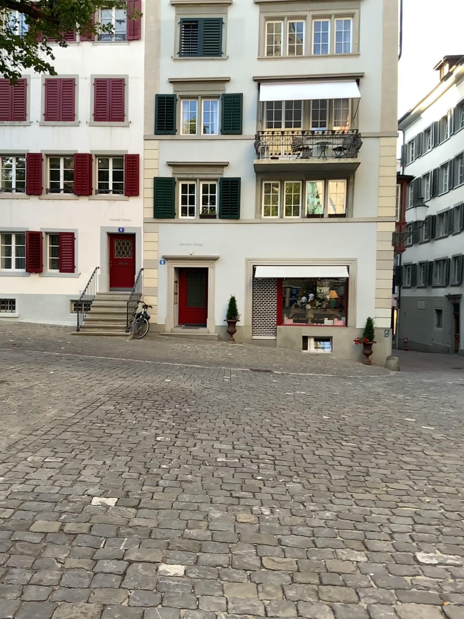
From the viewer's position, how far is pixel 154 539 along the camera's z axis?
275 cm

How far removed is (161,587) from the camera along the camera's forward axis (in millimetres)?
2289

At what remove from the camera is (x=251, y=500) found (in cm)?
336

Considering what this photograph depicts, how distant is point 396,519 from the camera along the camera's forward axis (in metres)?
3.21

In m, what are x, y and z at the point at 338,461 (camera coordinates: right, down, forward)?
(0.91, 1.34, 4.35)

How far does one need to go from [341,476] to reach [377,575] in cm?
146

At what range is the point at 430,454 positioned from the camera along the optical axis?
473cm

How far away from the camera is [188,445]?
4.50 m

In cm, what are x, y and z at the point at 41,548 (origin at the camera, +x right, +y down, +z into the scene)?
(-95, 124, 259)

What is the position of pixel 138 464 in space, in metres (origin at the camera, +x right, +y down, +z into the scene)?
(-0.71, 1.23, 3.91)

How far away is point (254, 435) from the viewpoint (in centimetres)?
496

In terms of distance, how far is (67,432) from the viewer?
14.8 ft

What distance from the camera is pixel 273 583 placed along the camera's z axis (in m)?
2.37

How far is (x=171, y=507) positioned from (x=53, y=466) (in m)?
1.08
